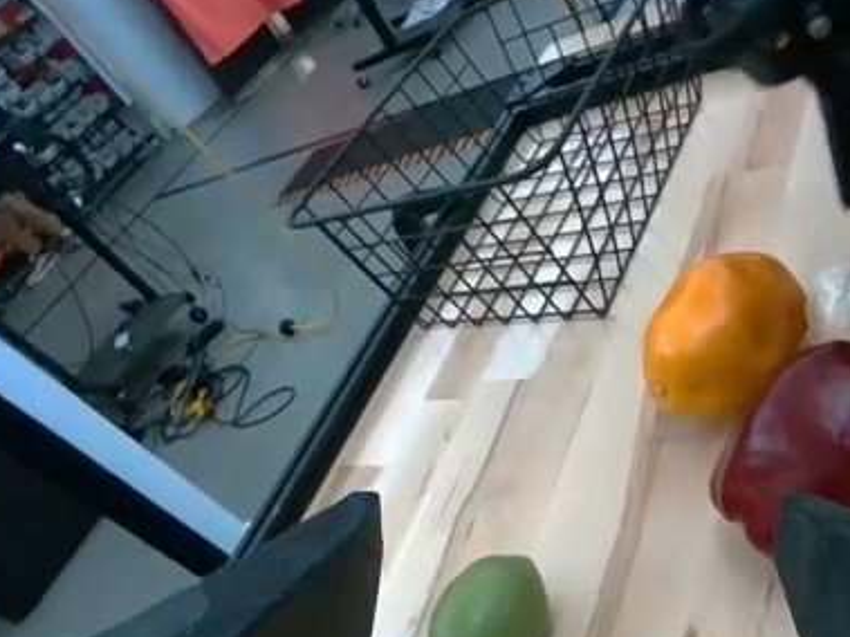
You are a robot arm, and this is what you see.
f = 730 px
[request] If the robot kept only the right half of the image, would the produce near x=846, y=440 still be visible?
[reply] yes
[request] Rotating the picture 90 degrees counterclockwise, which would sit farther left, the produce or the orange fruit near x=725, y=333?
[reply] the orange fruit
